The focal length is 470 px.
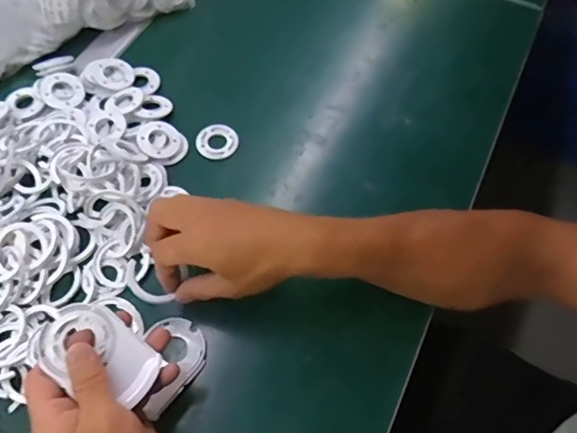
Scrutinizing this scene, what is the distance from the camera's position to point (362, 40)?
1.866ft

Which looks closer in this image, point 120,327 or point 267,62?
point 120,327

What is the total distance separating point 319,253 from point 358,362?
0.119 meters

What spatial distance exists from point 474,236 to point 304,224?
141mm

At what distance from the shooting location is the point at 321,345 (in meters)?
0.420

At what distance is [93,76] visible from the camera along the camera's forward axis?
537 millimetres

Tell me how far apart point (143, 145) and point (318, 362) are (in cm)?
28.1

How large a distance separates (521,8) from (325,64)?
300 millimetres

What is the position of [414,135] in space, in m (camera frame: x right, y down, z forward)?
(0.144, -0.093, 0.542)

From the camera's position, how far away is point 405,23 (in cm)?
61.9

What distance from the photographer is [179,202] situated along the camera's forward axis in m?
0.378

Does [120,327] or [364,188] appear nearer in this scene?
[120,327]

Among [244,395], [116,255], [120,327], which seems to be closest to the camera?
[120,327]

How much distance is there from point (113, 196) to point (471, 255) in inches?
12.57

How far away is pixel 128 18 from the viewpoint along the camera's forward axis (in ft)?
1.931

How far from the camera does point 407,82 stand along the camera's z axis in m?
0.561

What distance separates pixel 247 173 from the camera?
1.690 feet

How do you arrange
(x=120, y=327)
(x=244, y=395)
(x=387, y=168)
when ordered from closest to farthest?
(x=120, y=327)
(x=244, y=395)
(x=387, y=168)

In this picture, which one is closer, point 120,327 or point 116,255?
point 120,327

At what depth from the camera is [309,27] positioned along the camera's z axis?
1.809 ft

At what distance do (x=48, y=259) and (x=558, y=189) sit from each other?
135.7cm

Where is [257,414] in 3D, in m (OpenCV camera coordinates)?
(-0.025, 0.164, 0.392)

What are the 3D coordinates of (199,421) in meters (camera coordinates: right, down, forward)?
(-0.076, 0.175, 0.405)
